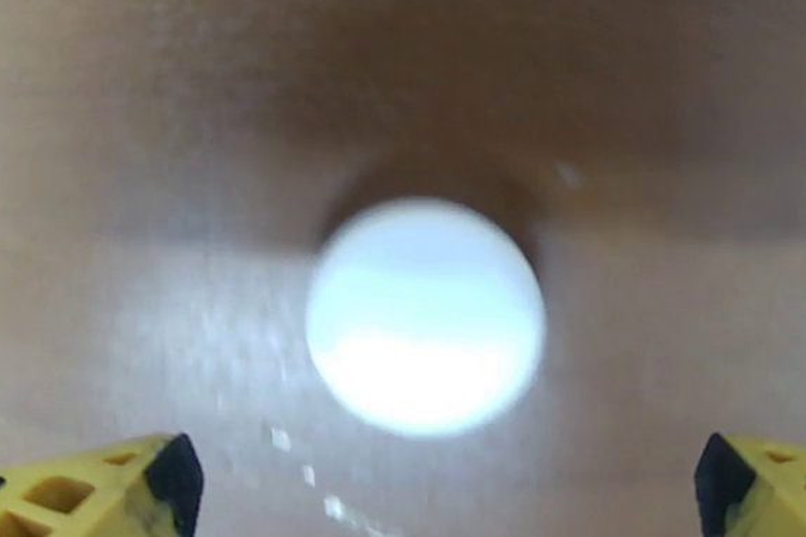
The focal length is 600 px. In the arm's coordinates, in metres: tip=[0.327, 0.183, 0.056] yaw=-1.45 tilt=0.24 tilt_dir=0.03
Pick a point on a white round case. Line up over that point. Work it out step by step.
White round case: at (424, 332)
Where the gripper would land: (468, 387)
Error right in the picture ≈ -0.008 m
Error up in the picture ≈ 0.014 m
Picture right, in the arm's axes = (cos(yaw), sin(yaw)) = (cos(-1.45), sin(-1.45)) = (0.121, -0.993)
Picture up, in the arm's axes = (-sin(yaw), cos(yaw)) = (0.993, 0.121)
Move = error right · picture right + error up · picture up = -0.008 · (0.121, -0.993) + 0.014 · (0.993, 0.121) = (0.013, 0.010) m
Goal = tip + move = (0.327, 0.183) + (0.013, 0.010) = (0.340, 0.193) m
Length of the move = √(0.013² + 0.010²) = 0.016 m
Lined up to begin with (within 0.02 m)? 0.016 < 0.02, so yes
